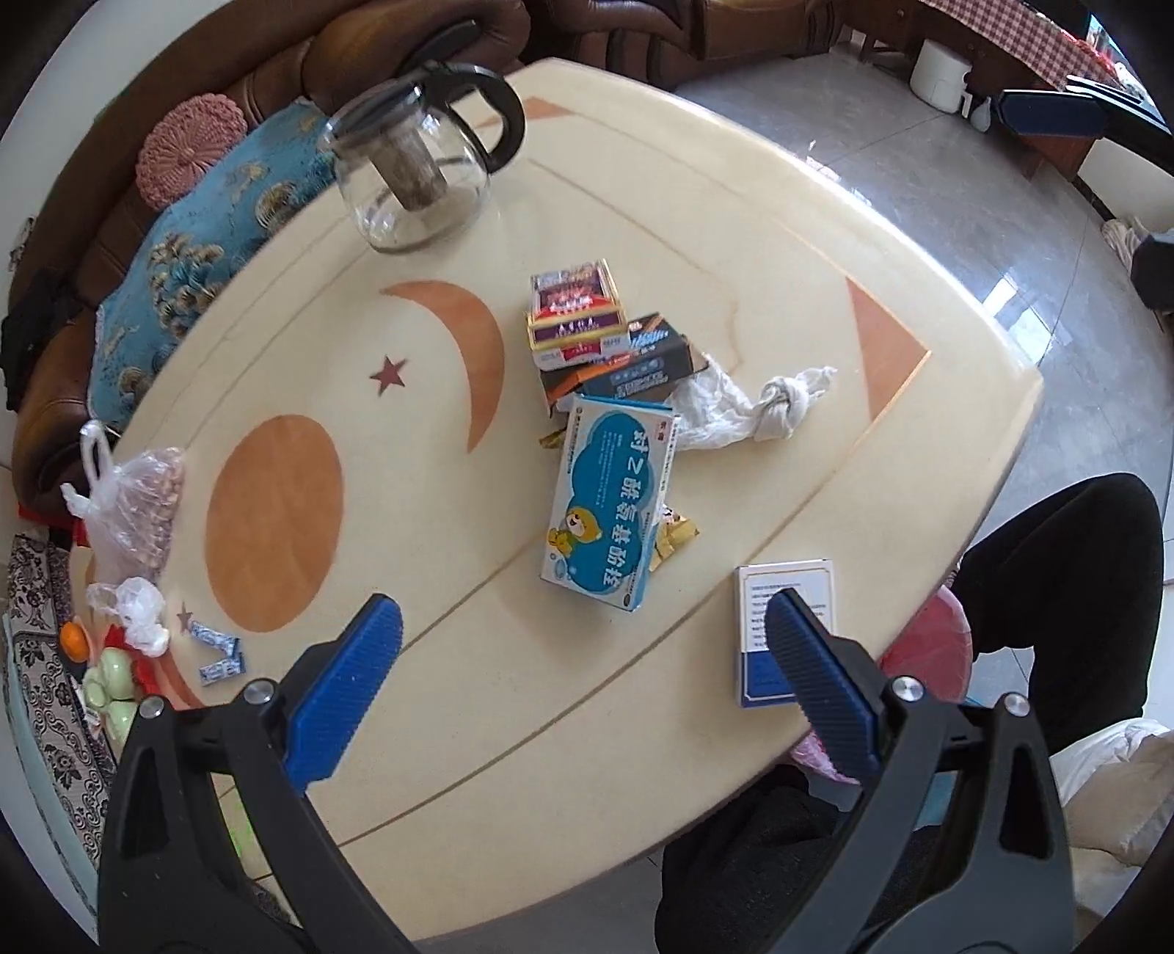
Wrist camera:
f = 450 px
[request] Depth of the box at (617, 448) from the viewer, in cm? Round it.
[reply] ~24 cm.
[request] What is the longest measurement of the box at (617, 448), in cm? Round it.
[reply] ~11 cm.
